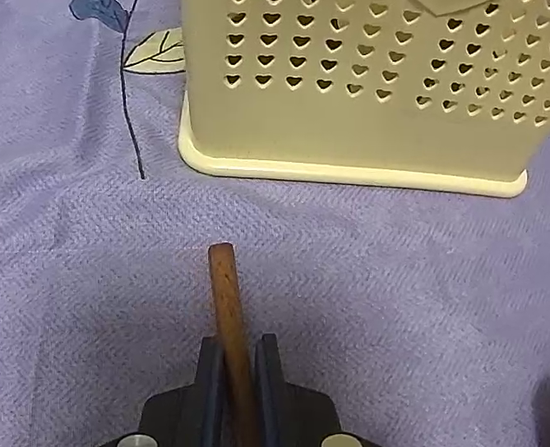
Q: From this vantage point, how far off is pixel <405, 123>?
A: It's roughly 15.1cm from the lens.
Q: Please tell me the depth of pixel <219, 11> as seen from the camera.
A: Depth: 11.9cm.
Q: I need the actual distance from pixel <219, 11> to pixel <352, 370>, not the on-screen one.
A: Around 10.0cm.
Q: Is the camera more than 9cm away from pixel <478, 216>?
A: Yes.
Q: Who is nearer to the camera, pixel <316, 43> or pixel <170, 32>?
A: The nearer one is pixel <316, 43>.
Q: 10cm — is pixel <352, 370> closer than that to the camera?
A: No.
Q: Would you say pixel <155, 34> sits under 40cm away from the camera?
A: Yes.
